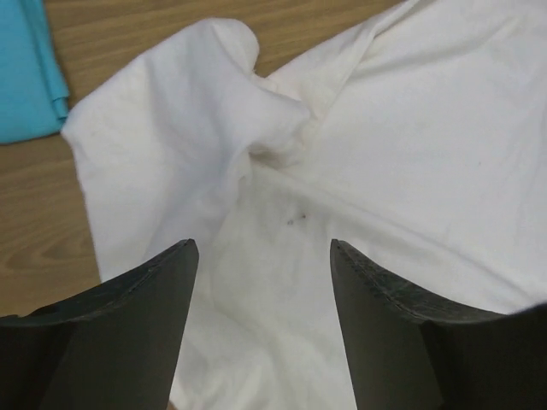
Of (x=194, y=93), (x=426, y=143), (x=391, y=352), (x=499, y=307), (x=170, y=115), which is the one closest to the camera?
(x=391, y=352)

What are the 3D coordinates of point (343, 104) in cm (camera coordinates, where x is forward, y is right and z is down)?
(24.3, 4.9, -7.7)

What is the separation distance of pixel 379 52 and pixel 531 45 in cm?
13.7

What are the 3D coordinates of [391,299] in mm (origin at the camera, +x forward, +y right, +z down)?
(81, 28, 22)

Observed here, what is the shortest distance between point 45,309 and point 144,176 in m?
0.172

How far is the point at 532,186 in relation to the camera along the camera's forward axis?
27.8cm

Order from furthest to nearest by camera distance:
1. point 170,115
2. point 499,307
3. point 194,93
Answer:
point 499,307
point 170,115
point 194,93

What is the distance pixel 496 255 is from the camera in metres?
0.277

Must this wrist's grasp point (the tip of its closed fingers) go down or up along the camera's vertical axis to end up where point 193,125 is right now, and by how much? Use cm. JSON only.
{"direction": "up", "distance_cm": 6.7}

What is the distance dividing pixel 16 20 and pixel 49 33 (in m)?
0.020

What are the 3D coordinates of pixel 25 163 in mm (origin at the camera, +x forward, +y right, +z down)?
(226, -171, -32)

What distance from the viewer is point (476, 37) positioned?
0.263 m

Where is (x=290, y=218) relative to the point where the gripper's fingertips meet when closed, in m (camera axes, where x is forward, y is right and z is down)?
(0.094, 0.016, -0.010)

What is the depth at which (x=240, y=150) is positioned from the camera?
17.7 cm

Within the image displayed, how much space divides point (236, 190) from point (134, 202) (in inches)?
3.74

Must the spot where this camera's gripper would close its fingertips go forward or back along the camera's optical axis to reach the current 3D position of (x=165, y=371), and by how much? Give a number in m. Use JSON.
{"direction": "back", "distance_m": 0.041}

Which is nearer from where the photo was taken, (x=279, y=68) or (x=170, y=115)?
(x=170, y=115)

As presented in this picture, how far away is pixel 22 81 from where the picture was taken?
0.206 meters

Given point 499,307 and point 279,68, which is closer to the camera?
point 279,68

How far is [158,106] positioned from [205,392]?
0.644 ft

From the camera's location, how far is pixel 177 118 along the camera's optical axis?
0.213 metres

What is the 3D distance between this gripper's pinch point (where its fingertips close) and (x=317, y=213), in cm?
10.4

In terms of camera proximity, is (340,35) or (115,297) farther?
(340,35)

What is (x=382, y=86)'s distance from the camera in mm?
244

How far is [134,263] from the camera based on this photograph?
24.0 centimetres

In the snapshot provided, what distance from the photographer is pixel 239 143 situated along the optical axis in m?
0.177

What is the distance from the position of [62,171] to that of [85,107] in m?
0.048
